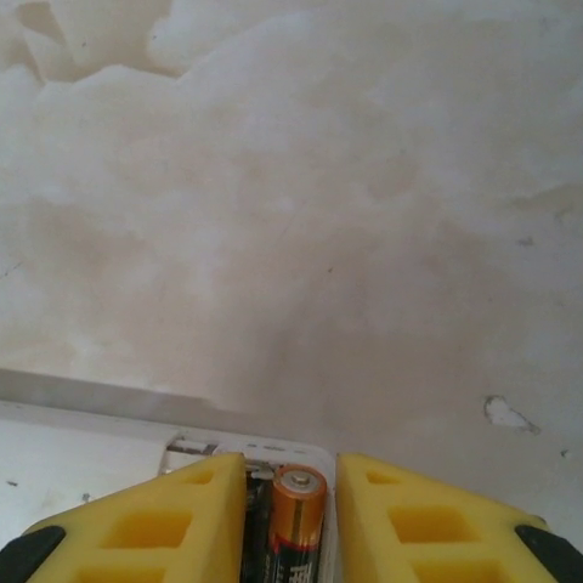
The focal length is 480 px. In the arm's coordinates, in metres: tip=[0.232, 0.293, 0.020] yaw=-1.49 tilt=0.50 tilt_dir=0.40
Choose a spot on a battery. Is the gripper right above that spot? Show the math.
Battery: at (296, 520)
Spot straight below the gripper: (291, 477)
Gap right in the picture ~ 0.003 m
Gap up in the picture ~ -0.005 m
Picture right, in the arm's axes = (cos(yaw), sin(yaw)) = (cos(-1.49), sin(-1.49)) = (0.081, -0.997)
Picture up, in the arm's axes = (-sin(yaw), cos(yaw)) = (0.997, 0.081)
Move = gap right * picture right + gap up * picture up = 0.003 * (0.081, -0.997) + (-0.005) * (0.997, 0.081) = (-0.005, -0.003) m
Target = tip + move = (0.232, 0.293) + (-0.005, -0.003) = (0.227, 0.290) m
Distance to move = sqrt((-0.005)**2 + (-0.003)**2) = 0.006 m
Lined up (within 0.02 m)? 0.006 < 0.02, so yes
